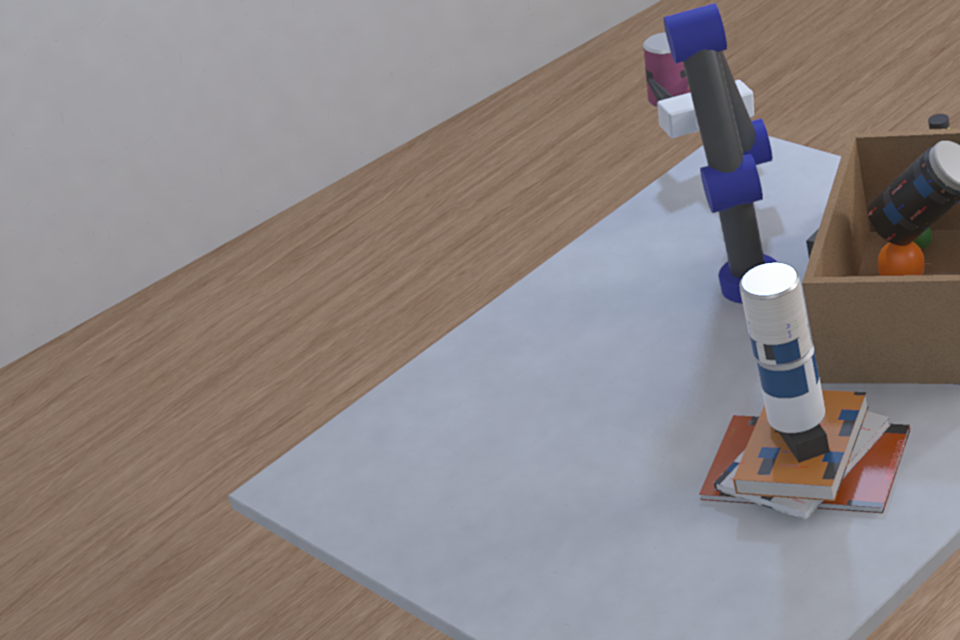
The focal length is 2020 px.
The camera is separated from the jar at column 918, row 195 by 2.8 metres.
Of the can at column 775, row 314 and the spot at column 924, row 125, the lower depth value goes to the can at column 775, row 314.
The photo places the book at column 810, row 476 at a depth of 2.6 metres.
